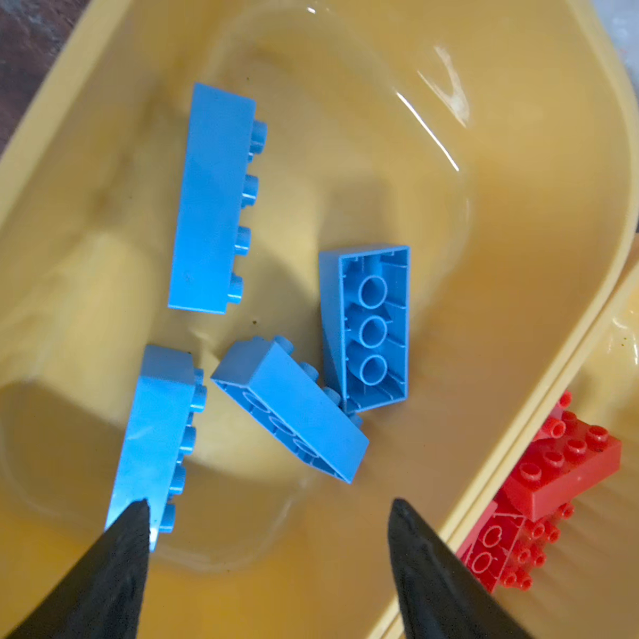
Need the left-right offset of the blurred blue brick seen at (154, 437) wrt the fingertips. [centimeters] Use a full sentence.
The lateral offset of the blurred blue brick seen at (154, 437) from the gripper fingertips is 3.8 centimeters left.
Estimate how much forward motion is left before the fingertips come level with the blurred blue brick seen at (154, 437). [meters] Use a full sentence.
The approach-axis offset between the TCP and the blurred blue brick seen at (154, 437) is 0.033 meters.
